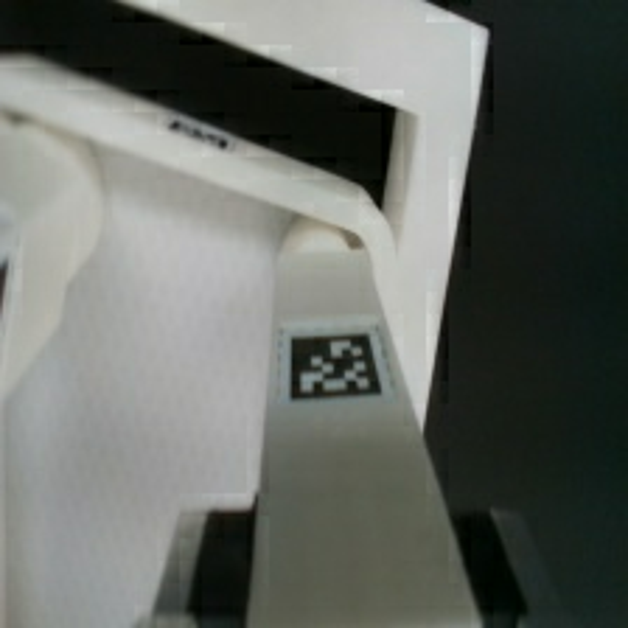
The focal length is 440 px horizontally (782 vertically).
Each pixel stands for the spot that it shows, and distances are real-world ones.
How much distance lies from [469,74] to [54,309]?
0.144m

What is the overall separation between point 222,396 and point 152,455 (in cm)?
3.4

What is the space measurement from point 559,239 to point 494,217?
3.1 cm

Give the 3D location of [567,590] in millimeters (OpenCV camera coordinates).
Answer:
(128, 82, 229)

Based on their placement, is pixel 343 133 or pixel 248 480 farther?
pixel 248 480

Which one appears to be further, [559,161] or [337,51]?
[559,161]

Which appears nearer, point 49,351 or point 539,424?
point 49,351

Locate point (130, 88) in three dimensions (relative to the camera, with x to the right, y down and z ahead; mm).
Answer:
(-71, -47, 168)

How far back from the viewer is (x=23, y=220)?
0.381 ft

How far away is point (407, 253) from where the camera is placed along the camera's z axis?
161 millimetres

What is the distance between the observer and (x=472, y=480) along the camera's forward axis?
212mm

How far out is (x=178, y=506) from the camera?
198mm

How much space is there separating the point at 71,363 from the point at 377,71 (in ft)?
0.454

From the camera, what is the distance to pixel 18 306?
0.392 ft

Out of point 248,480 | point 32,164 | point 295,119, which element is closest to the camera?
point 32,164

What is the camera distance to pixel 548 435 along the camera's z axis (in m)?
0.212

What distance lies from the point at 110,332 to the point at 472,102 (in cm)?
14.9

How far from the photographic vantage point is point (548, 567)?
22.6cm

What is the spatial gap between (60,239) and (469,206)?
6.05 inches

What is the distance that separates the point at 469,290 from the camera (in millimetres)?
195

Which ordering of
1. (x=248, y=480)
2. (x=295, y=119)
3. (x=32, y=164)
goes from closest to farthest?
(x=32, y=164) < (x=295, y=119) < (x=248, y=480)

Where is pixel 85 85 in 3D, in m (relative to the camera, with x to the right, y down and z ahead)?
(-0.081, -0.044, 0.154)

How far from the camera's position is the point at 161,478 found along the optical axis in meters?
0.196
